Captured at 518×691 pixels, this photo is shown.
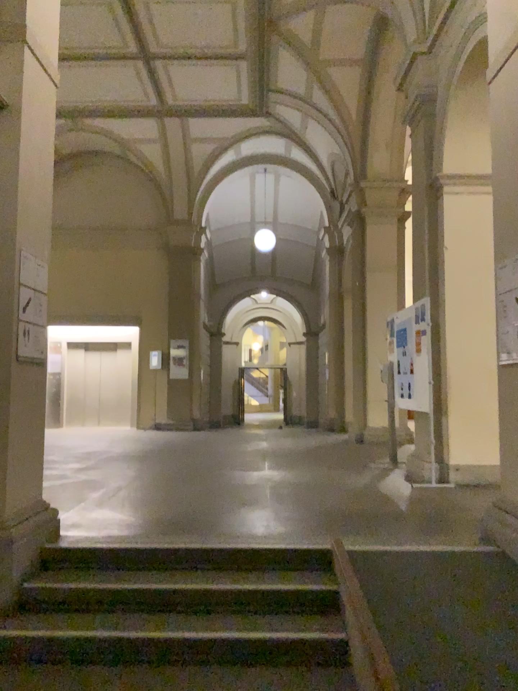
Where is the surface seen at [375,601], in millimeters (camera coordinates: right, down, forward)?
(573, 1292, 2822)

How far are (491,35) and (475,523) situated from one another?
3.30m

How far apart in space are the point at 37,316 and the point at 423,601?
2.70 meters

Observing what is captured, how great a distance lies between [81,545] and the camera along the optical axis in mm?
3748

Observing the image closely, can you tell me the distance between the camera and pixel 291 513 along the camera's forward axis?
474 cm

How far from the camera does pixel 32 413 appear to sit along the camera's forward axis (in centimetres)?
350

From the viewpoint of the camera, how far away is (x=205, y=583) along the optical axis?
3457mm

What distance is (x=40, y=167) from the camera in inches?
142

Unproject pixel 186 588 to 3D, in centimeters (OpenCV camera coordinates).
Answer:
(-42, 148, 340)

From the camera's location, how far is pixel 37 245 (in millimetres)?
3523

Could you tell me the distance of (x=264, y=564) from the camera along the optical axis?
3.59 m

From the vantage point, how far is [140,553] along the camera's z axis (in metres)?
3.65

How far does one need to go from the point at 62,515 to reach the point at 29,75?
10.3 ft

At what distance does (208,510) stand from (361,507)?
1.30 meters

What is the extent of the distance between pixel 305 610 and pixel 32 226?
275 cm

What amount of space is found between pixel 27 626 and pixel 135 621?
1.79 ft

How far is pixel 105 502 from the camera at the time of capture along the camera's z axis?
4.86m

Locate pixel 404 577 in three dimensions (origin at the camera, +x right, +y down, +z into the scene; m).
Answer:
(0.80, 1.30, 3.13)
